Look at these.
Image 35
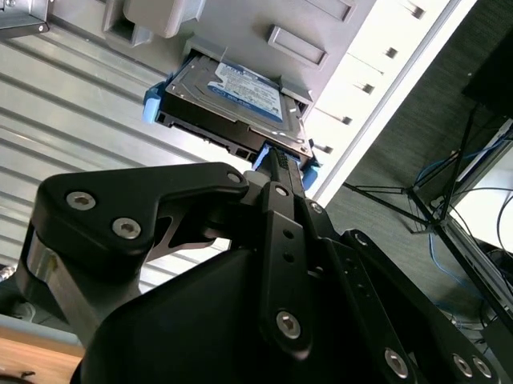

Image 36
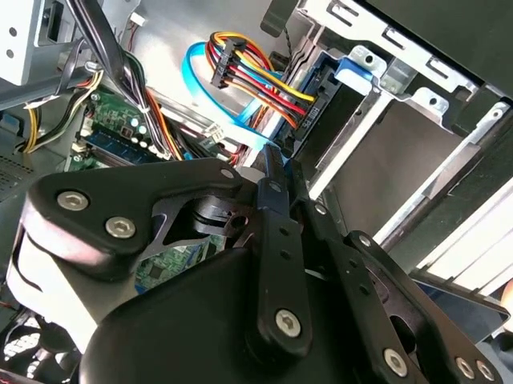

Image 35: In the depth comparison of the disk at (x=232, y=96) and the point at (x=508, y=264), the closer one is the disk at (x=232, y=96).
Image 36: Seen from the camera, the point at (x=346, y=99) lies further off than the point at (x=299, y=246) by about 6 cm.
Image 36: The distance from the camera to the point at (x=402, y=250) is 16 cm.
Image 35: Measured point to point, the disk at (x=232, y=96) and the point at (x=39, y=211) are 17 cm apart.
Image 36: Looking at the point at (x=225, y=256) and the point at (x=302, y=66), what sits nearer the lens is the point at (x=225, y=256).
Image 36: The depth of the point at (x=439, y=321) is 9 cm.
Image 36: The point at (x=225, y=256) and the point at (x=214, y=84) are 10 cm apart.
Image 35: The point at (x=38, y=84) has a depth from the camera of 33 cm.
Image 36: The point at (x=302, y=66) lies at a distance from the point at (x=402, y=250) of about 11 cm.
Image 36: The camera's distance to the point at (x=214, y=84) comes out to 16 cm.
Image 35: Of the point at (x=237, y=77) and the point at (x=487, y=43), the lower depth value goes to the point at (x=237, y=77).
